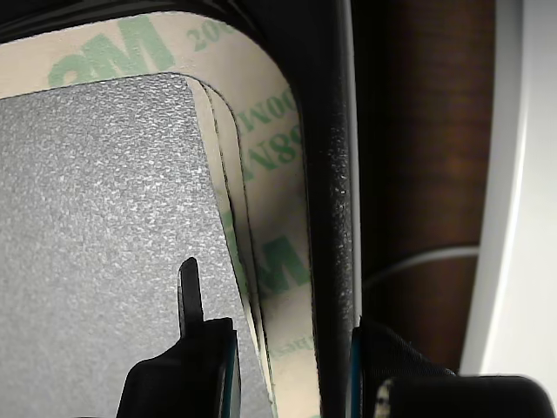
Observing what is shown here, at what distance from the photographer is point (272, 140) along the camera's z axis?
0.10 metres

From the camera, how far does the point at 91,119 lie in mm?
134

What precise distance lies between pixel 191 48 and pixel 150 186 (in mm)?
57

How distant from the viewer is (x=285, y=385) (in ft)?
0.44

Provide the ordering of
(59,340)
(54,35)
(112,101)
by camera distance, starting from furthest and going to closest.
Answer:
(59,340), (112,101), (54,35)

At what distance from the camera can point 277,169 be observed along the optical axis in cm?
10.4

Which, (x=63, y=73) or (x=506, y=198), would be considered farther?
(x=506, y=198)

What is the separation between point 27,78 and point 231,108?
38 mm

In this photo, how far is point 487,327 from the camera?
229mm

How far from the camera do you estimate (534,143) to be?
0.598 ft

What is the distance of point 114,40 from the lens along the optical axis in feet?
0.30

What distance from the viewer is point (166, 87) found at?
12.9 cm

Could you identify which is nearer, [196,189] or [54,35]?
[54,35]

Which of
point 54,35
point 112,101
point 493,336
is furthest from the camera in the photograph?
point 493,336

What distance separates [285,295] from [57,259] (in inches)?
2.94

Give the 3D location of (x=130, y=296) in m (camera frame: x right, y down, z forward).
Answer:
(-0.044, 0.021, 0.162)

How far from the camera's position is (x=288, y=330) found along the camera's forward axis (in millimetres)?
123

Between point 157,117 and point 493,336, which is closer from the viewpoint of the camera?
point 157,117

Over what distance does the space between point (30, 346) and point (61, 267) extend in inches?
1.57

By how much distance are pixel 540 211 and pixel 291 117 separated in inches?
5.12

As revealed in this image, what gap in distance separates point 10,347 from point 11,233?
0.163 feet

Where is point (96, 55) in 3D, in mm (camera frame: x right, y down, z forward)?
(-32, -28, 93)

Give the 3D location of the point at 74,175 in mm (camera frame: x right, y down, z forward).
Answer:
(-54, -12, 142)
